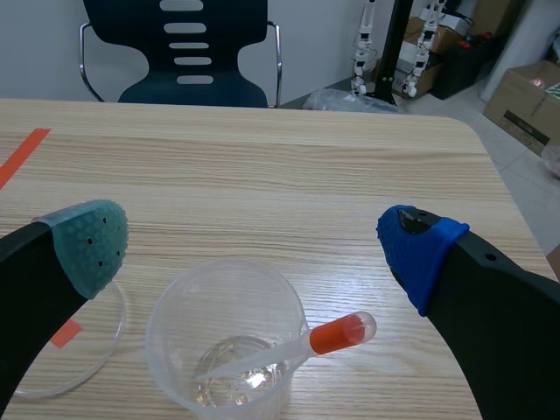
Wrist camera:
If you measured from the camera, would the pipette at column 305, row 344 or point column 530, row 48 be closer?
The pipette at column 305, row 344, I think.
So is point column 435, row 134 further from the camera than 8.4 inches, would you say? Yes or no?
Yes
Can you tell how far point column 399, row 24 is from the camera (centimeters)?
Its depth is about 141.8 centimeters.
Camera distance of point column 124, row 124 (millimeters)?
About 417 millimeters from the camera.
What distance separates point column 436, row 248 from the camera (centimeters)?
Looks like 9.1 centimeters.
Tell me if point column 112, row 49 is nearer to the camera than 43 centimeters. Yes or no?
No
